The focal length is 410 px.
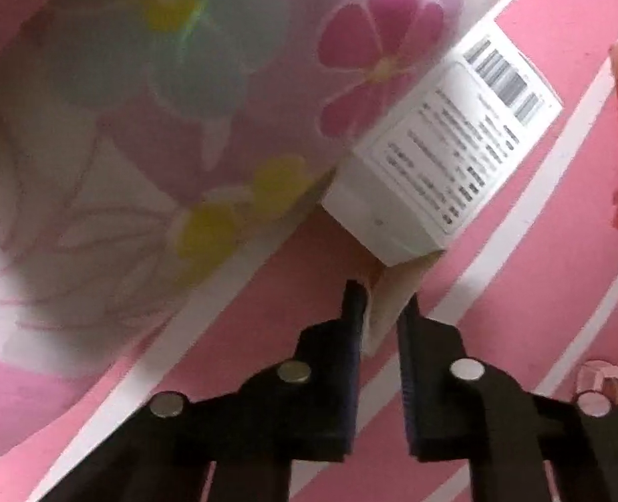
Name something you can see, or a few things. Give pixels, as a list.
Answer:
- box [442, 162]
- quilt [128, 35]

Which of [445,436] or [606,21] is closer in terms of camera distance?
[445,436]

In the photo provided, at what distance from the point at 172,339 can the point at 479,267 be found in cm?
11.2

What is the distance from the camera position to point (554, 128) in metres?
0.14

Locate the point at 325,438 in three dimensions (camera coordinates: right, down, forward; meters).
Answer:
(0.002, 0.035, 0.071)

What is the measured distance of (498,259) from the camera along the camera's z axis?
0.14m

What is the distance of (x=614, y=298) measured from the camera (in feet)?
0.50

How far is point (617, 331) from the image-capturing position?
6.05 inches

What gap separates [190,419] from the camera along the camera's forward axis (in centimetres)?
7.4

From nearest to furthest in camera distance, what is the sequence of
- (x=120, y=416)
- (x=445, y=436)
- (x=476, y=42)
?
(x=445, y=436) → (x=476, y=42) → (x=120, y=416)

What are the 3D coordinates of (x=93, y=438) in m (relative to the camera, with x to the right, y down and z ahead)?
(-0.088, 0.077, 0.136)

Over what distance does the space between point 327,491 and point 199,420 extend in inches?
3.90

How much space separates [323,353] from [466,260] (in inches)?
2.99

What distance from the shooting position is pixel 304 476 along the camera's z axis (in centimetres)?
14.5

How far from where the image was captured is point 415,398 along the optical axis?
0.07 meters

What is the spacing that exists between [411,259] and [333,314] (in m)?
0.03

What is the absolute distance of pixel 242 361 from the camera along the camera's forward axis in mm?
137

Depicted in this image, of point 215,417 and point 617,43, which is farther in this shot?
point 617,43
